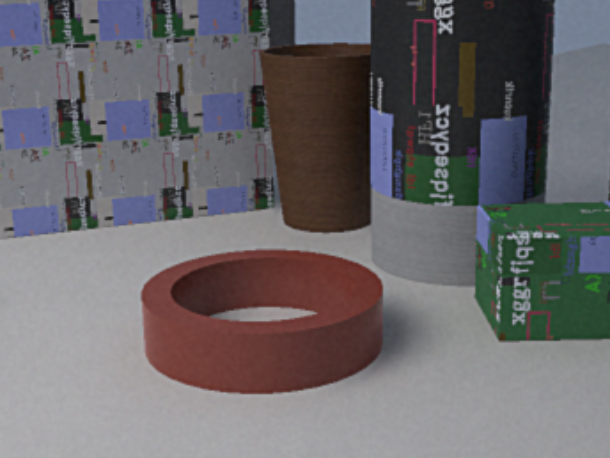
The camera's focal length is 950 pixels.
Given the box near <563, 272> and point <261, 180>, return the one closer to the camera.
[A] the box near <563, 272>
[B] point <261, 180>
A
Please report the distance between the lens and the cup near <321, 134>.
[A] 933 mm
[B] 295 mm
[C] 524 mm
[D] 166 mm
C
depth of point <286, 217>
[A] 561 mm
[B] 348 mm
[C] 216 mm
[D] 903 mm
A
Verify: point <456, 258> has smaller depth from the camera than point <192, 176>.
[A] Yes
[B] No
A
